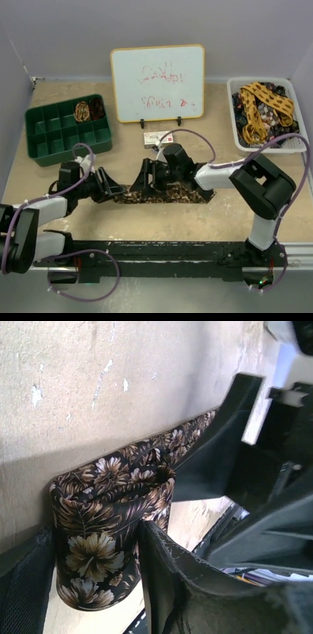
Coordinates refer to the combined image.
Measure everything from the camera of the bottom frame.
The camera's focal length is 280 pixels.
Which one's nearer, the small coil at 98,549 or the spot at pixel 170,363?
small coil at 98,549

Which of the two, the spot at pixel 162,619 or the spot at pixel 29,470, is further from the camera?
spot at pixel 29,470

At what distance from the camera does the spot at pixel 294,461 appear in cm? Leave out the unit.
20.1

